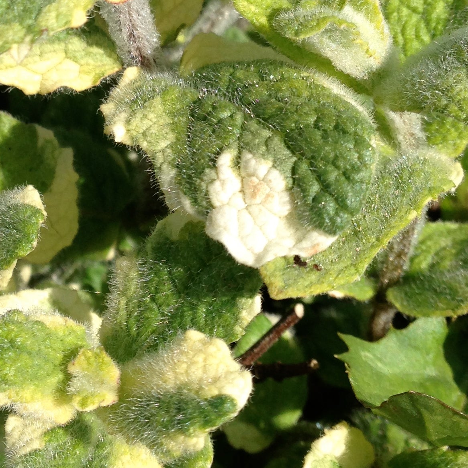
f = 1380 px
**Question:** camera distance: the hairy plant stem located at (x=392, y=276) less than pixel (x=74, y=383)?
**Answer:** no

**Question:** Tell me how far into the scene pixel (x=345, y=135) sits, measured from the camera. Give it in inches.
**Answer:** Maybe 6.8 inches.

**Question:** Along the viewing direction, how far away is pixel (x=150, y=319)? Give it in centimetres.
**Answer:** About 18.8 centimetres.

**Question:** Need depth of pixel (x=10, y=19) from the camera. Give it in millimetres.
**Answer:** It's about 168 millimetres away.

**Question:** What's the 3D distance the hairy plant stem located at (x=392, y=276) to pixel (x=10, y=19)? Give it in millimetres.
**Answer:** Looks like 76 millimetres.

